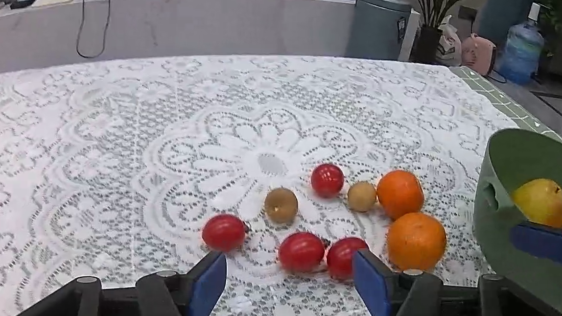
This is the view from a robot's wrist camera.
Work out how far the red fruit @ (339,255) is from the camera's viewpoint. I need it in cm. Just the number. 24.4
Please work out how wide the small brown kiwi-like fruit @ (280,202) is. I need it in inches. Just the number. 1.0
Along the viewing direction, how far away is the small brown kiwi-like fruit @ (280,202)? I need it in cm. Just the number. 28.4
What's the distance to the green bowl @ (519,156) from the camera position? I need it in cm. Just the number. 32.5
